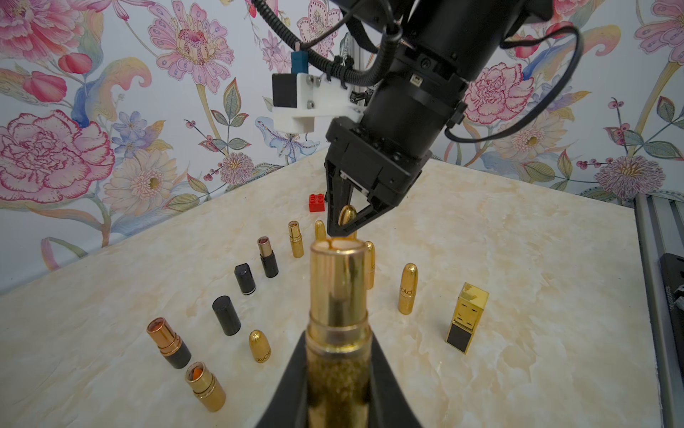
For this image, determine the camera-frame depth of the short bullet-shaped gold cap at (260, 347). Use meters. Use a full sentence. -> The camera's distance to the short bullet-shaped gold cap at (260, 347) comes out to 0.261 meters.
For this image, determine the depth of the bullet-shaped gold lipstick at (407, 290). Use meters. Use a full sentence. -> The camera's distance to the bullet-shaped gold lipstick at (407, 290) comes out to 0.286 meters.
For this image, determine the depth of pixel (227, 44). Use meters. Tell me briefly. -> The camera's distance to pixel (227, 44) comes out to 0.525 meters.
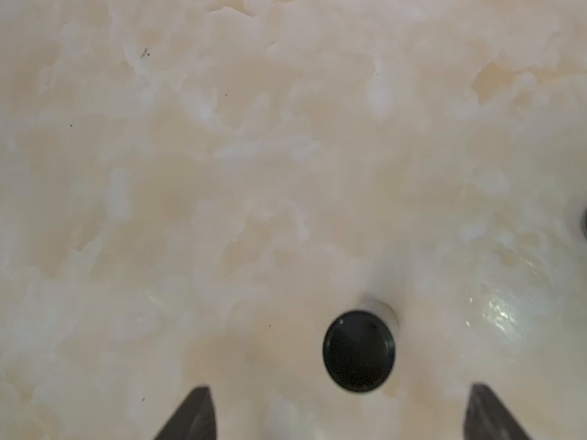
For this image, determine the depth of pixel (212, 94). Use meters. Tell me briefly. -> The camera's distance to pixel (212, 94) comes out to 0.236 meters.
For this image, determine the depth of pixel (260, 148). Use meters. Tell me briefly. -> The camera's distance to pixel (260, 148) comes out to 0.227 meters.
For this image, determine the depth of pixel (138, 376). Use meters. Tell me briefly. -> The camera's distance to pixel (138, 376) comes out to 0.227 meters.
